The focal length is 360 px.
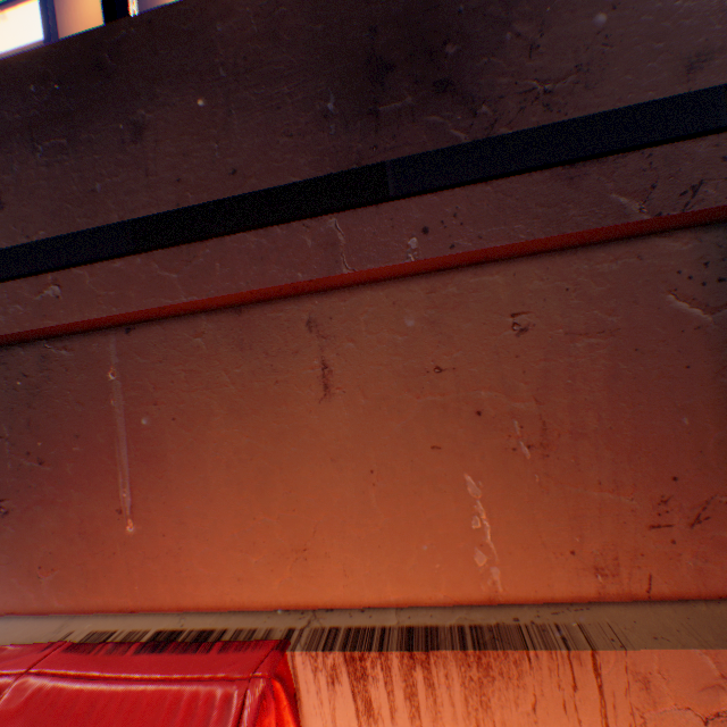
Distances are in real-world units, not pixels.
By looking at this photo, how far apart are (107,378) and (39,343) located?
50 centimetres

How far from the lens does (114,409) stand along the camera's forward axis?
82.1 inches

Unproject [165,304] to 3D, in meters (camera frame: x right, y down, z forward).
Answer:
(-0.93, -0.28, 1.71)

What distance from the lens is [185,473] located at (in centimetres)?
202

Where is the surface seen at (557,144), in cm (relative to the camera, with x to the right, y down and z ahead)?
(76, -85, 142)

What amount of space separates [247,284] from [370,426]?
0.90 metres

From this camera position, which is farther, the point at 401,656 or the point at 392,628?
the point at 392,628

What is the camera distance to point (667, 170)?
136 centimetres

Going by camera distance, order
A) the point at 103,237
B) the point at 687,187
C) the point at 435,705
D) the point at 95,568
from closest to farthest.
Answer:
1. the point at 687,187
2. the point at 435,705
3. the point at 103,237
4. the point at 95,568

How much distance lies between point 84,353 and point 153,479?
0.84m

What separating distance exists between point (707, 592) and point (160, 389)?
2.83m

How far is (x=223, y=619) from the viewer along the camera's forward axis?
192 cm

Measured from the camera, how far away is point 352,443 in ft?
6.12

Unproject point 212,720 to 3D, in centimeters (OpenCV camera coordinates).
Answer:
(-58, 137, 139)

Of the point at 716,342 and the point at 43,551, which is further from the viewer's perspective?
the point at 43,551

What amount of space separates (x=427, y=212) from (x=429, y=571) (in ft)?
5.55

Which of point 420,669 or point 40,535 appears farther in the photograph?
point 40,535

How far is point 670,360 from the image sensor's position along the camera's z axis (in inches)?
63.9

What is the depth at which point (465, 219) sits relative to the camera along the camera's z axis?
148 cm

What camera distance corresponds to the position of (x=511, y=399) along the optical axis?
1.73m

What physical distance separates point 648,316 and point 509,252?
2.28ft

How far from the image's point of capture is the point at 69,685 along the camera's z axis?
5.22 feet

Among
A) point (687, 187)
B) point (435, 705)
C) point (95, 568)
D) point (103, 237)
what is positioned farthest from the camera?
point (95, 568)
